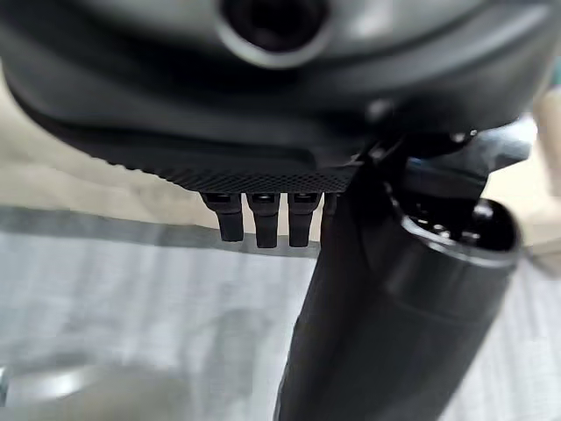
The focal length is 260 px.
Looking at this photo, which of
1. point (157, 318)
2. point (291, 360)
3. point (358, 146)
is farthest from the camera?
point (157, 318)

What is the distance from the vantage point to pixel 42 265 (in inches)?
22.05

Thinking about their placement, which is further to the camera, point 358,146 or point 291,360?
point 291,360

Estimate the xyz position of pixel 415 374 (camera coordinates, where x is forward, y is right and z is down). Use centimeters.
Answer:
(6.8, 3.1, 3.9)

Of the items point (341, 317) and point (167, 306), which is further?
point (167, 306)

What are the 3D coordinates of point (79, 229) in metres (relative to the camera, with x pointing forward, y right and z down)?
(0.595, -0.480, 0.020)

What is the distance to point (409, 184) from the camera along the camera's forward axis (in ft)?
0.208

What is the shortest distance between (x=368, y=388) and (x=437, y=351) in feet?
0.073

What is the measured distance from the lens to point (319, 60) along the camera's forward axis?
45mm

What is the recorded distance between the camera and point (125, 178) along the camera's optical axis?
588 mm

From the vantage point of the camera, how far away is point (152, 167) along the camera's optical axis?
0.228ft

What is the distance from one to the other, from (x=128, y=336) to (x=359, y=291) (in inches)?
26.55

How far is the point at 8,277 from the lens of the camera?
1.756ft

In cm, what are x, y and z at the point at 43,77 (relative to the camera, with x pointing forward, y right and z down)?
(4.7, -4.5, -2.6)

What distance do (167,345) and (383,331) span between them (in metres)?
0.658

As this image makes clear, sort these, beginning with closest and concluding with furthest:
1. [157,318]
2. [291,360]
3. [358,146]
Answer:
1. [358,146]
2. [291,360]
3. [157,318]

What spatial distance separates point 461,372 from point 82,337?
2.333 feet

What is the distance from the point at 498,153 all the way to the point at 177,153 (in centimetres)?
7.3

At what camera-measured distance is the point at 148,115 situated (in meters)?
0.053

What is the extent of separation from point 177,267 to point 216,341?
7.82 inches

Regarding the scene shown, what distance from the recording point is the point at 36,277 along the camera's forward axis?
55.2cm

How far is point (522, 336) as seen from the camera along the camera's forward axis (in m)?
0.941

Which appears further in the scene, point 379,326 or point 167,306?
point 167,306
